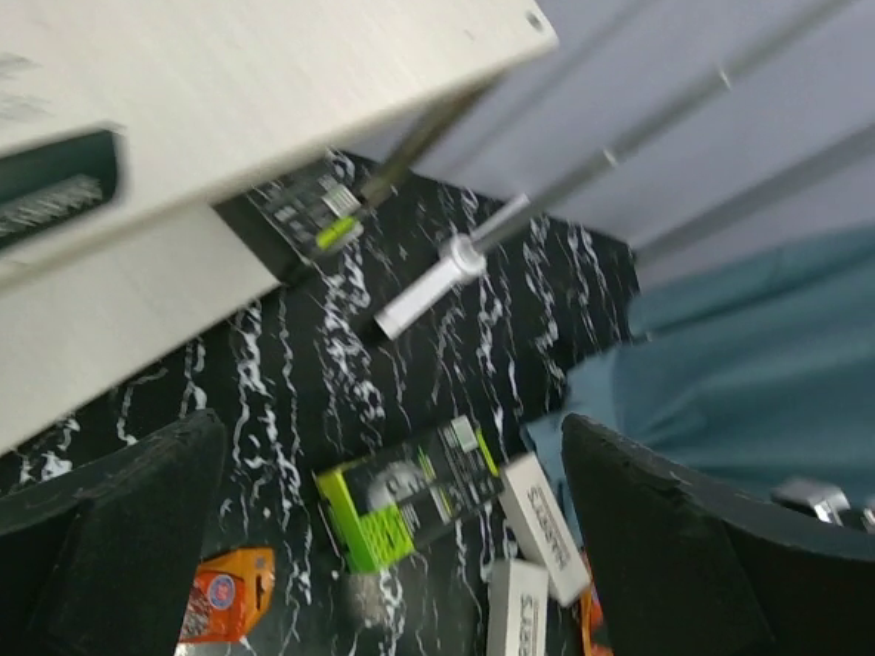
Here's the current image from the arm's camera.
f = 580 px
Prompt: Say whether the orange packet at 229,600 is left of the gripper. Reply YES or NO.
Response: YES

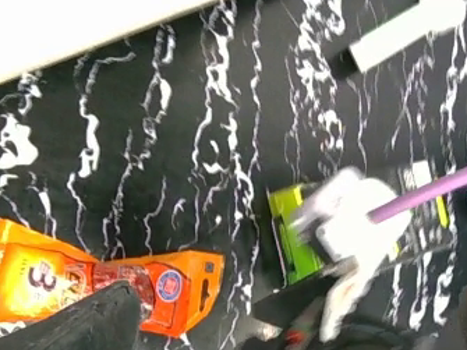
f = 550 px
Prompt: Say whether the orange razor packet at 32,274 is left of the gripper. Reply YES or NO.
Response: YES

